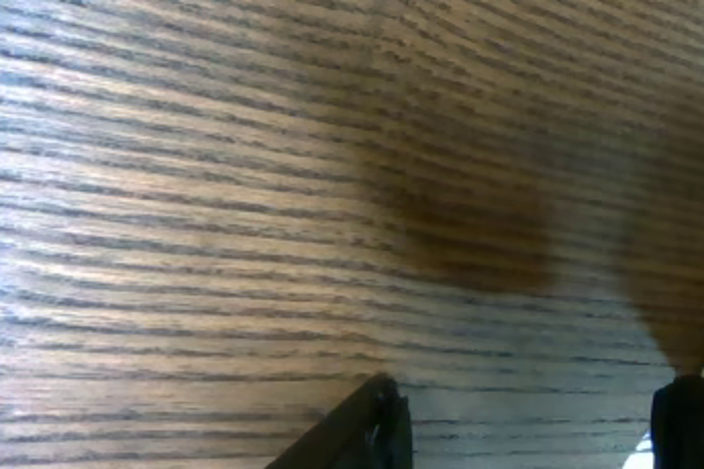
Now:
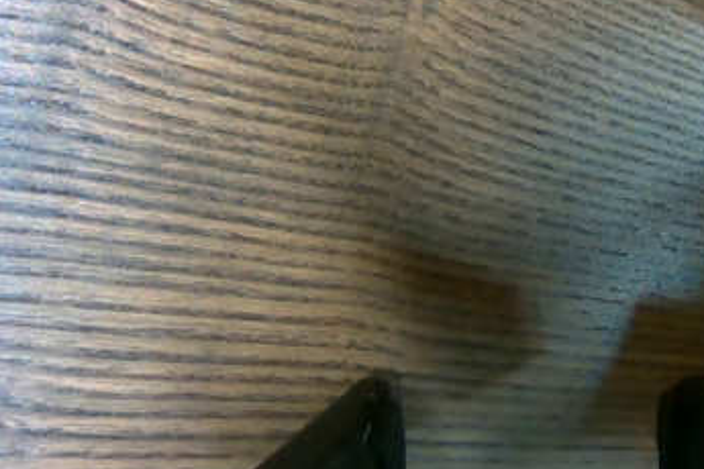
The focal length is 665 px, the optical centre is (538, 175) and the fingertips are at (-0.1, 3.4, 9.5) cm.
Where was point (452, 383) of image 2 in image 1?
[463, 288]
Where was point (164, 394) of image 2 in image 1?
[159, 287]
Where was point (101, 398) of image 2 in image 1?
[91, 288]
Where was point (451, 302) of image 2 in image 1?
[463, 202]
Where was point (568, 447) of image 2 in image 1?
[582, 360]
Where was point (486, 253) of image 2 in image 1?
[501, 150]
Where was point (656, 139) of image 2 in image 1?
[685, 35]
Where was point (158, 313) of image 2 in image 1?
[149, 198]
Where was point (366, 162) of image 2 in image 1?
[373, 42]
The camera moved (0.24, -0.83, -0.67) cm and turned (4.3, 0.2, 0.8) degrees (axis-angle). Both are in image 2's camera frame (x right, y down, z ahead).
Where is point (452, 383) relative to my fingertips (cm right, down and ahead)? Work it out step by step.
Match in image 1: (463, 288)
Lens distortion: small
Without the rotation = (463, 288) rotated by (-4.3, -0.2, -0.8) degrees = (461, 341)
Shift in y = 341 − 383 = -42 px
Pixels from centre = 341 − 175 = 166 px
Depth = (focal length × move down − pixels from centre × move ahead) / shift = (665 × (-0.83) − 166 × (-0.67)) / (-42) = (-551.95 − (-111.22)) / (-42) = -440.73 / (-42) = 10.5 cm
Right of the camera = (x − centre x) × depth / focal length = (452 − 538) × 10.5 / 665 = -1.4 cm
Down from the camera = (y − centre y) × depth / focal length = (383 − 175) × 10.5 / 665 = 3.3 cm
From the fingertips = (right, down, depth) − fingertips = (-1.4, 3.3, 10.5) − (-0.1, 3.4, 9.5) = (-1.3, -0.1, 1.0) cm
Would closing now pinch that exact spot? maybe
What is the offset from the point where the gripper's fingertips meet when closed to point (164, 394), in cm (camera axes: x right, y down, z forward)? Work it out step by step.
Match in image 1: (159, 287)
Lens distortion: small
Without the rotation = (159, 287) rotated by (-4.3, -0.2, -0.8) degrees = (152, 345)
Shift in y = 345 − 394 = -49 px
Pixels from centre = 345 − 175 = 170 px
Depth = (focal length × move down − pixels from centre × move ahead) / shift = (665 × (-0.83) − 170 × (-0.67)) / (-49) = (-551.95 − (-113.9)) / (-49) = -438.05 / (-49) = 8.9 cm
Right of the camera = (x − centre x) × depth / focal length = (164 − 538) × 8.9 / 665 = -5.0 cm
Down from the camera = (y − centre y) × depth / focal length = (394 − 175) × 8.9 / 665 = 2.9 cm
From the fingertips = (right, down, depth) − fingertips = (-5.0, 2.9, 8.9) − (-0.1, 3.4, 9.5) = (-4.9, -0.5, -0.6) cm
Would closing now pinch that exact spot? no
